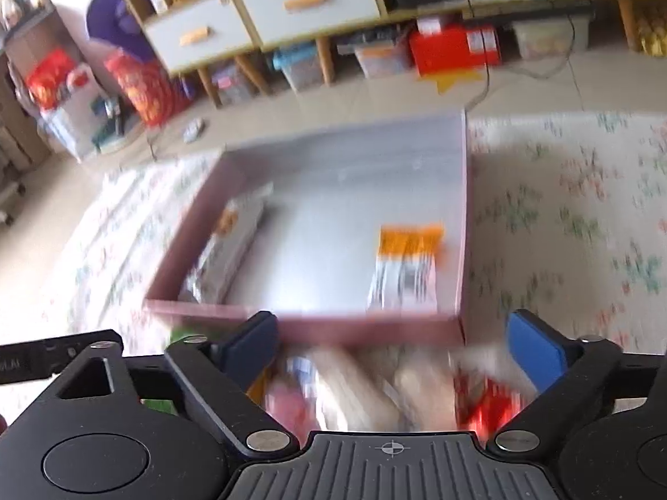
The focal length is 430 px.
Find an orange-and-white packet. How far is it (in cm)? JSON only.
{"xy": [408, 271], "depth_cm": 28.9}
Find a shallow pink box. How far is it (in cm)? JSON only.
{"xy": [302, 326], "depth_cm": 25.8}
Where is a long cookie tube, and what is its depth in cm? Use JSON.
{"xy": [231, 249], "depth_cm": 34.2}
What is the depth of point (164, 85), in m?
1.347
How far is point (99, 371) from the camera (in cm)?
7.1
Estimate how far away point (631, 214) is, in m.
0.287
